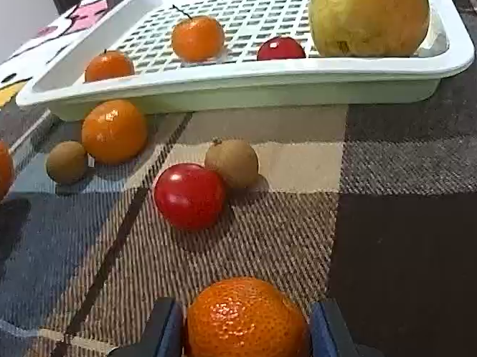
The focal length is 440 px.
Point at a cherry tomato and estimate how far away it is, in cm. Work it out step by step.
Pixel: (186, 191)
Edges: (157, 180), (220, 212)
Size in pixels = √((220 − 157)² + (212 − 180)²) = 71 px
Actual size ≈ 3.1 cm
Distance = focal length × actual size / size in pixels = 440 × 3.1 / 71 = 19.2 cm
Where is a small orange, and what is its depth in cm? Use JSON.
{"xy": [246, 337], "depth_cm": 10.8}
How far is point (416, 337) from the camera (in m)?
0.137
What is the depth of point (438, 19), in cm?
24.8
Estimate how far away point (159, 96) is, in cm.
27.0
